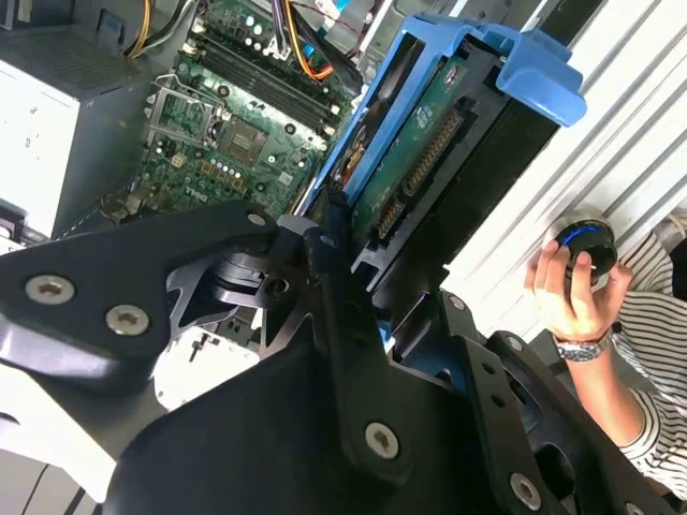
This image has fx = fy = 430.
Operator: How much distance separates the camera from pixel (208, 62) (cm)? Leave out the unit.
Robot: 40.5
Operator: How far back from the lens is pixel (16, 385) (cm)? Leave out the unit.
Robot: 6.3
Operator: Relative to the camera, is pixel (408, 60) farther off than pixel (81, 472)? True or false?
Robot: True.
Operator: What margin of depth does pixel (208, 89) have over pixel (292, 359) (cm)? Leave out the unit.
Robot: 34.4
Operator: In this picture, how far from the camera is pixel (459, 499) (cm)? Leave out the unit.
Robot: 6.7
